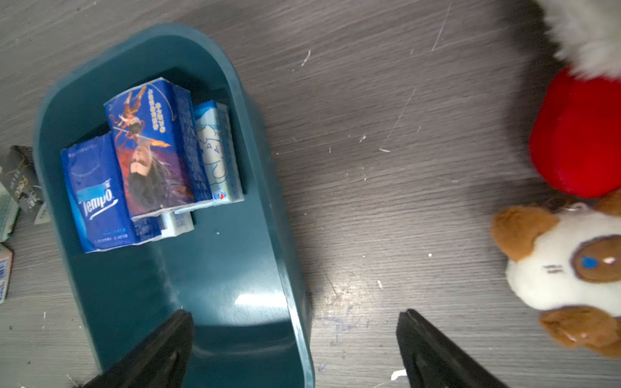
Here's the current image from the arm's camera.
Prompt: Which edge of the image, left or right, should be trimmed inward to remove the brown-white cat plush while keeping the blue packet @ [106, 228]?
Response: right

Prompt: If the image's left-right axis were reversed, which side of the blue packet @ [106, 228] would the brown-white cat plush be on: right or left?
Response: left

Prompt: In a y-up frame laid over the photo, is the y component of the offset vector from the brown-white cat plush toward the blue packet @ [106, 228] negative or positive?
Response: positive

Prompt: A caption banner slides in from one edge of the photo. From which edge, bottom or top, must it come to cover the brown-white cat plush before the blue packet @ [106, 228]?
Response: bottom

